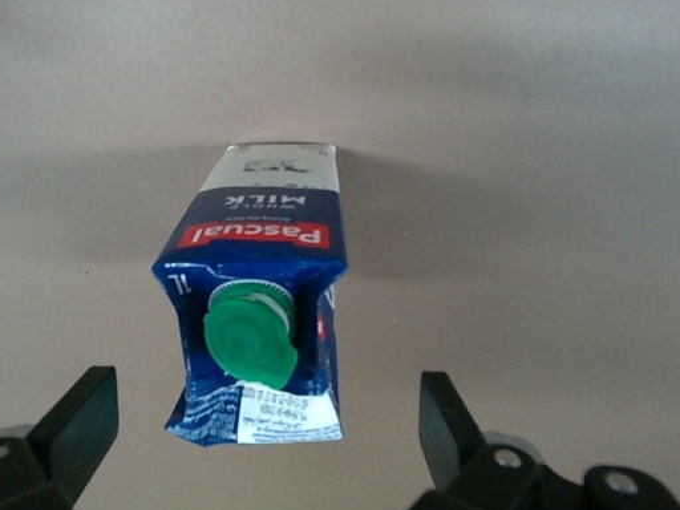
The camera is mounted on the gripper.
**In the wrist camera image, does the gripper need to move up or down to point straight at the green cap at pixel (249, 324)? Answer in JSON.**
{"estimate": "up"}

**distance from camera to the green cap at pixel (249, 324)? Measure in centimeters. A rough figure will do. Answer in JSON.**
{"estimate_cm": 17}

